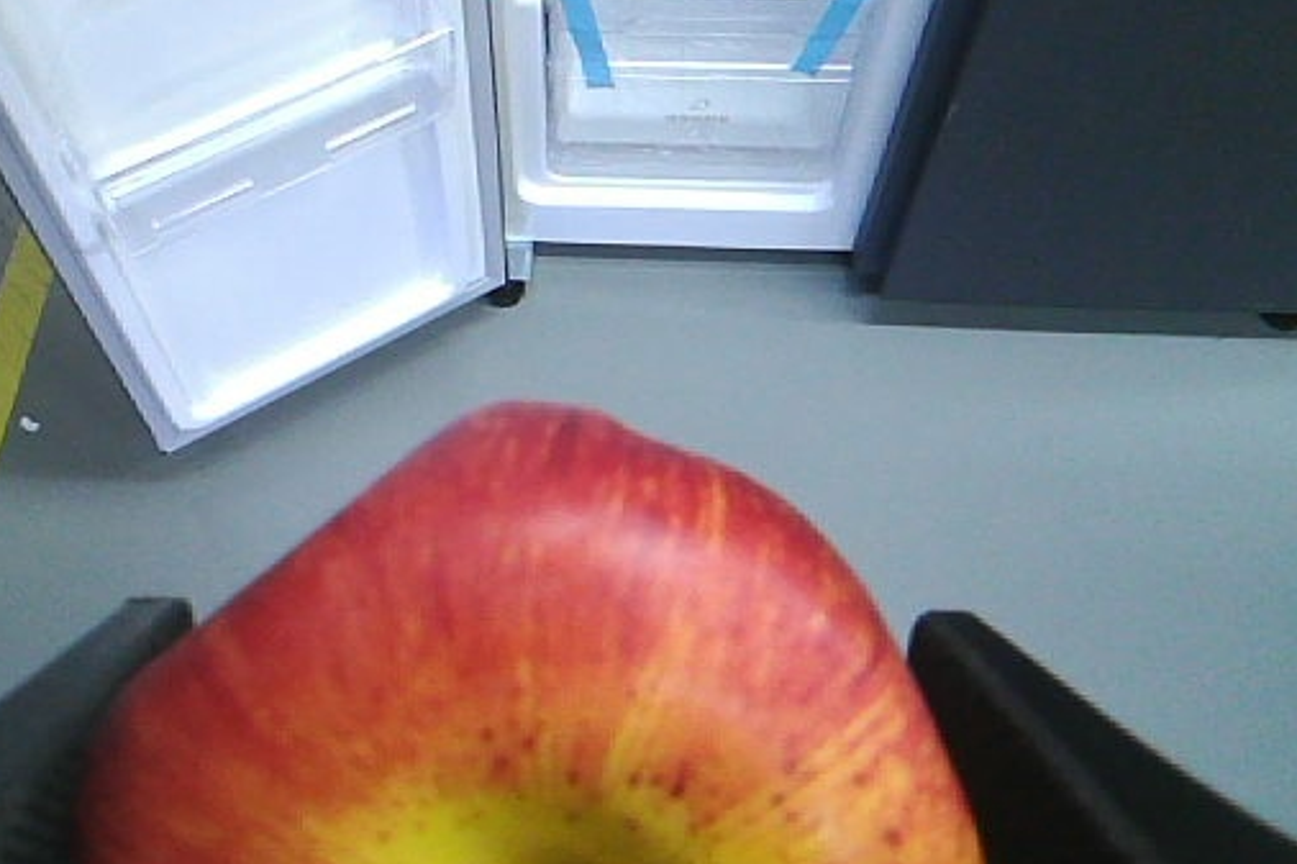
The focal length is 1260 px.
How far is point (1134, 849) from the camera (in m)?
0.079
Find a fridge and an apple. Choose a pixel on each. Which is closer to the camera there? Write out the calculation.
Fridge: pixel (290, 67), depth ≈ 91.4 cm
Apple: pixel (557, 747), depth ≈ 8.8 cm
Compare the depths: 8.8 < 91.4
Closer: apple
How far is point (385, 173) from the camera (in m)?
1.067
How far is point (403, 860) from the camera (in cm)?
8.7
